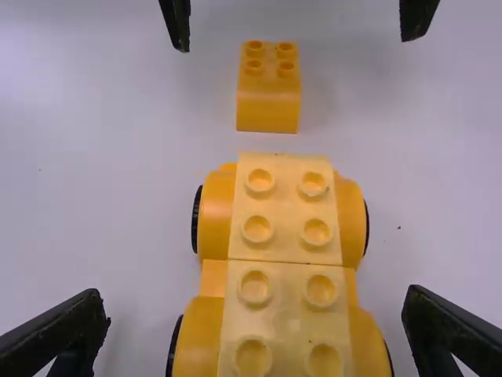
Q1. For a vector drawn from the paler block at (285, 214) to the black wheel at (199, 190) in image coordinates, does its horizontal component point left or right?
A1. left

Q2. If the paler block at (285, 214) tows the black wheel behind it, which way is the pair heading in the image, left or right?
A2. right

